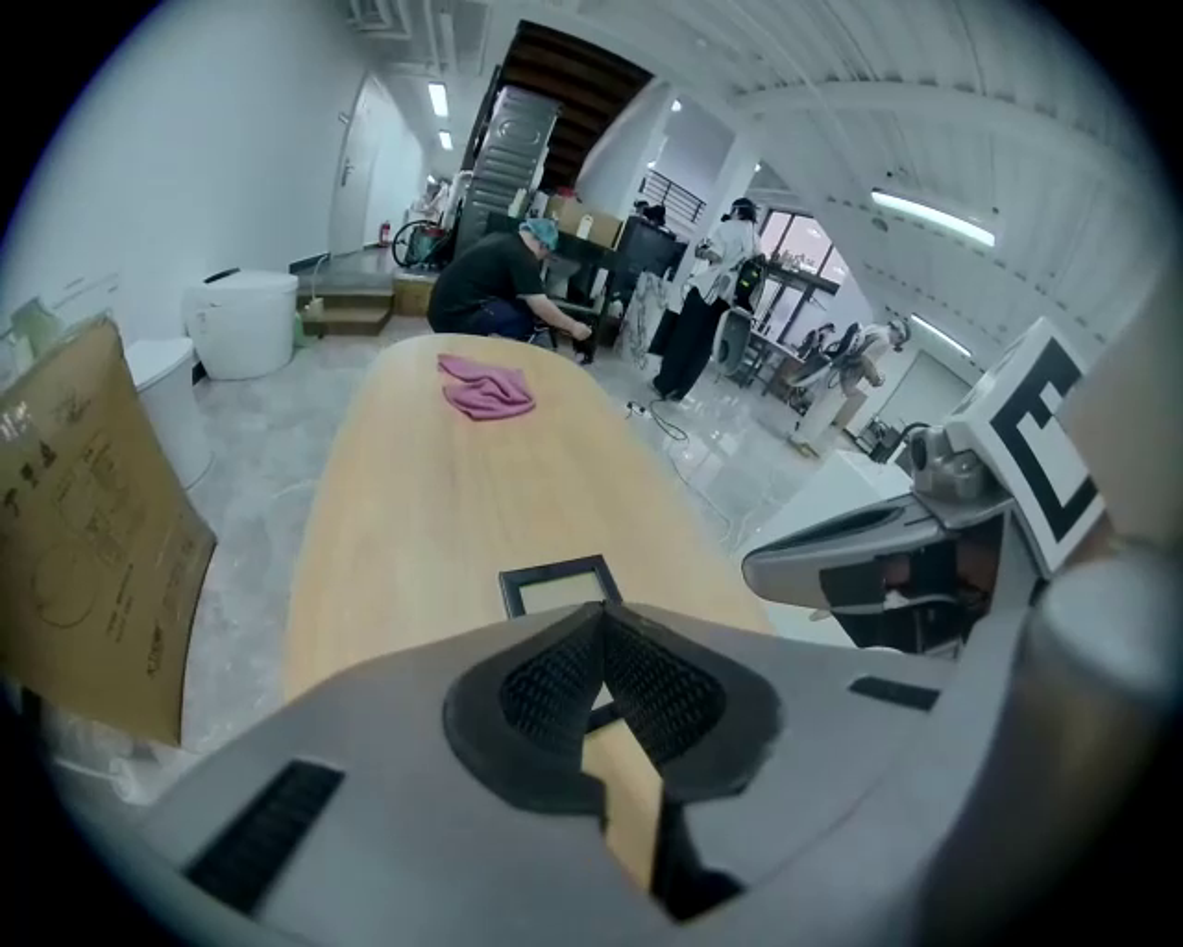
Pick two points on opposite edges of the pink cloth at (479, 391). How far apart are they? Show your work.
Real size ≈ 16.1 cm
Edges: (446, 384), (535, 403)
Size in pixels = sqrt((535 - 446)^2 + (403 - 384)^2) = 91 px
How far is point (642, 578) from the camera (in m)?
0.30
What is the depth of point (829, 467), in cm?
70.0
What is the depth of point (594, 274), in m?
2.26
